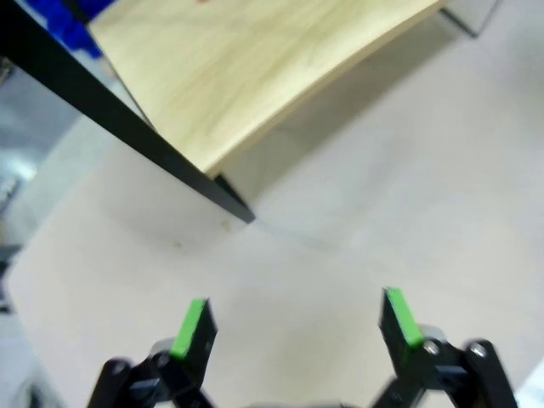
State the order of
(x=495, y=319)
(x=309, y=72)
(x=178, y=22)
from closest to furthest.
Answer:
(x=309, y=72)
(x=178, y=22)
(x=495, y=319)

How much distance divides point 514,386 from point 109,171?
601mm

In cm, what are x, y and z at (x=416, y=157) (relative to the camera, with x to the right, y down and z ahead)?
(15.8, -5.8, 32.1)

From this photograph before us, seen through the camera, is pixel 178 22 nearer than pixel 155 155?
No

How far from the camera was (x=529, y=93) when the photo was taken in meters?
0.32

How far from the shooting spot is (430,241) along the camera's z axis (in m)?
0.30

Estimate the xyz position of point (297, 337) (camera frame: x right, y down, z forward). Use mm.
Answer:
(22, 135, 305)

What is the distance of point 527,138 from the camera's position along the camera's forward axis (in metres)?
0.31

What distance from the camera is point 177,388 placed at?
86 millimetres

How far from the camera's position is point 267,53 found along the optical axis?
179mm

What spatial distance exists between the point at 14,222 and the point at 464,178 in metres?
2.21

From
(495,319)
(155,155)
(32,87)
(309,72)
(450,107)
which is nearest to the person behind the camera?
(155,155)

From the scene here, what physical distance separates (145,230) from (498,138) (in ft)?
1.48

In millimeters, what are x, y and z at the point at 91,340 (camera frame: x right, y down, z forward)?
(-241, 171, 326)

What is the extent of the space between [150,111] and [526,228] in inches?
16.30

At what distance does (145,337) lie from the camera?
32.0 cm

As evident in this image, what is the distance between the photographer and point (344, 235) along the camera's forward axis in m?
0.32

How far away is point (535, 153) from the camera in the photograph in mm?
303

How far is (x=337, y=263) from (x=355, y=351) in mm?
97

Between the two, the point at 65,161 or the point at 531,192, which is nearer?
the point at 531,192

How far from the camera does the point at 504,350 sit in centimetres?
27.2

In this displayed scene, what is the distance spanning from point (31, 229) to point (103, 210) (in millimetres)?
1625

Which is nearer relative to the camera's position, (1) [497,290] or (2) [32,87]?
(1) [497,290]
